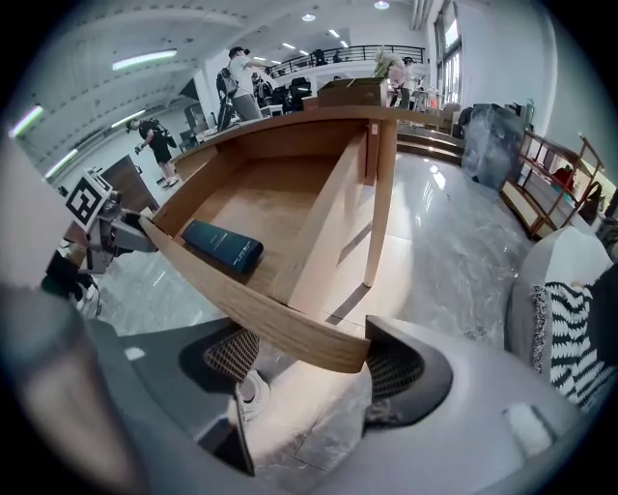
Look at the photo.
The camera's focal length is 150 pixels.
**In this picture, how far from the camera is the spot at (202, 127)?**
Estimated at 2911 mm.

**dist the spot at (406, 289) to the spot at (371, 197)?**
That's roughly 560 mm.

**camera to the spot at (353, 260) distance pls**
It's roughly 515 mm from the lens.

